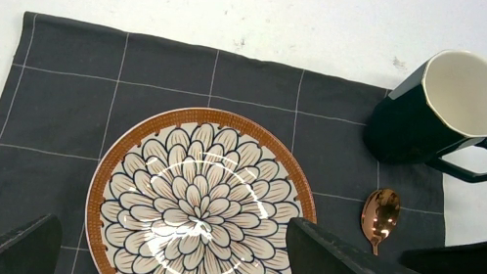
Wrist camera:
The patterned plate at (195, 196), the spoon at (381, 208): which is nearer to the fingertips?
The patterned plate
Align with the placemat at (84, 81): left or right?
Left
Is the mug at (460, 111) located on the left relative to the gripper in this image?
No
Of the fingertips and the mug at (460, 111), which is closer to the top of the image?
The mug at (460, 111)
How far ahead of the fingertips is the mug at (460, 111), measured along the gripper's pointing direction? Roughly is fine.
18 cm
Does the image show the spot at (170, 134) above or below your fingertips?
Above
